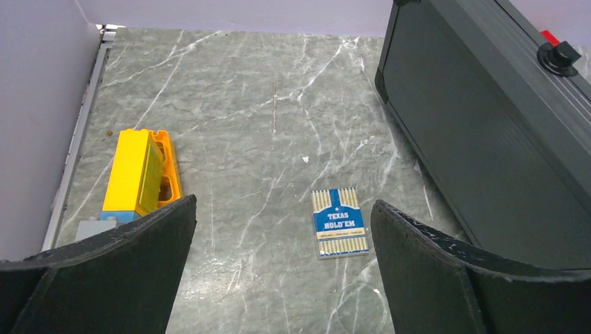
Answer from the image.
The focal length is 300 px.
the spot at pixel x=566, y=229 minus the spot at pixel x=424, y=266 depth ... 144 mm
the spot at pixel x=495, y=236 depth ... 324 mm
the spot at pixel x=266, y=293 observed depth ... 373 mm
the spot at pixel x=456, y=167 range from camera ... 345 mm
range to the spot at pixel x=298, y=32 ... 572 mm
the spot at pixel x=495, y=236 ↔ the spot at pixel x=266, y=293 distance ... 270 mm
sensor-to-spot at pixel x=134, y=109 distance ... 465 mm
